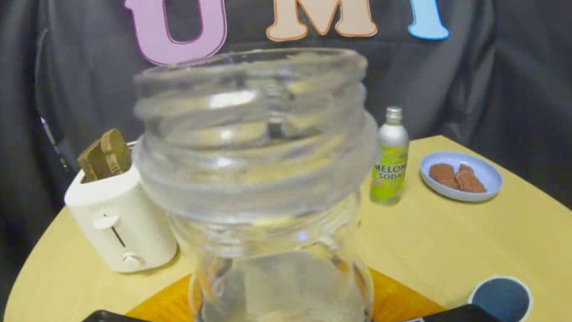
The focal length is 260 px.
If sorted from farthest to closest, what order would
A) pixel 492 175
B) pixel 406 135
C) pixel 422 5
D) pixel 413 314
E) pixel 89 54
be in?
pixel 422 5 → pixel 89 54 → pixel 492 175 → pixel 406 135 → pixel 413 314

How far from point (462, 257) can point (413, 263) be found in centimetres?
8.5

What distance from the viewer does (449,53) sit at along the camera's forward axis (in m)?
0.72

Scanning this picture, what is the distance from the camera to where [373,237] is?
385 millimetres

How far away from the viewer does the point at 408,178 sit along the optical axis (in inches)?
21.84

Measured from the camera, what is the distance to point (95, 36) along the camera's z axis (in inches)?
20.15

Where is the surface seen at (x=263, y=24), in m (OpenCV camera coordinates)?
(-0.062, -0.424, 0.614)

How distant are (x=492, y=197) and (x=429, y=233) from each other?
0.20 meters

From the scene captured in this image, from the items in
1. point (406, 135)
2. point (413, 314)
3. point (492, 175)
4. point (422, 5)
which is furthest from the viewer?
point (422, 5)

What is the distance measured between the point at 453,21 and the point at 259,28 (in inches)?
28.69

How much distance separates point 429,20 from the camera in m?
0.68

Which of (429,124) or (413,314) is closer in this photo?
(413,314)

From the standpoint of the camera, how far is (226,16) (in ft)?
1.92

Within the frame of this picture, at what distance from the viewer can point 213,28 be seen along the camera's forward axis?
1.946ft

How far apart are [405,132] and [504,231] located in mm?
286

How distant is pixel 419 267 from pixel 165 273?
0.37 meters

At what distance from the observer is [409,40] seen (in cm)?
70.3

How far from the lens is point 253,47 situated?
638mm

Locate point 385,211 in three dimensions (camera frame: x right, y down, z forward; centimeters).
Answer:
(18.4, 10.6, 44.7)

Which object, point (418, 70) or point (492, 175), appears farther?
point (418, 70)

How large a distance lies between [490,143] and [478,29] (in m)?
0.57

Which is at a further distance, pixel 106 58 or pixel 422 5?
pixel 422 5

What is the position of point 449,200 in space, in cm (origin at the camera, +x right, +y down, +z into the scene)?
(33.3, 9.1, 44.9)
